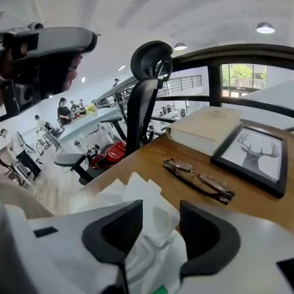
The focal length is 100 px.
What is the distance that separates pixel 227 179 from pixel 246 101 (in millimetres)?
389

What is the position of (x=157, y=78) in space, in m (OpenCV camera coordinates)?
(0.036, -0.285, 0.376)

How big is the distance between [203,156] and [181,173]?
73 millimetres

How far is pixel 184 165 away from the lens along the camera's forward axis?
0.192 meters

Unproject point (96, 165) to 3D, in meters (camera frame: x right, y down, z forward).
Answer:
(-0.434, 0.151, 0.843)

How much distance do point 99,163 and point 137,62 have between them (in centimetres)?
79.4

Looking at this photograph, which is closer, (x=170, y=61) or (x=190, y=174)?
(x=190, y=174)

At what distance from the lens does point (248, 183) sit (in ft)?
0.389

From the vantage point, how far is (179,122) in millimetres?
283

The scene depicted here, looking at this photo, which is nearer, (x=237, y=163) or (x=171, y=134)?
(x=237, y=163)

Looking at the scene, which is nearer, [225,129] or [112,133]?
[225,129]

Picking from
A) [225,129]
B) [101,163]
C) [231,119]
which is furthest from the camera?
[101,163]

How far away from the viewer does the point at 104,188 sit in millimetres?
223

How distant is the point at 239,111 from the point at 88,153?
7.289 feet

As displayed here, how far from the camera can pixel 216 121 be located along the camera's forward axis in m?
0.228

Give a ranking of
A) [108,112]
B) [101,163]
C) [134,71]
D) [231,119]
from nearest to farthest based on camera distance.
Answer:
[231,119] → [134,71] → [101,163] → [108,112]

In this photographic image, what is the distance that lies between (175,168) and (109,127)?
241.0 cm

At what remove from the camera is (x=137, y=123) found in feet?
1.161

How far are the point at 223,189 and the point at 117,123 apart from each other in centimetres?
96.8

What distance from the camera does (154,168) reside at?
228 millimetres

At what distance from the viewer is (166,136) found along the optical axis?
0.326 m

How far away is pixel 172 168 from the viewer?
20.2 centimetres

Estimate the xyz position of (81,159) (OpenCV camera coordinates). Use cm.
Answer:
(-32.9, 6.0, 47.2)
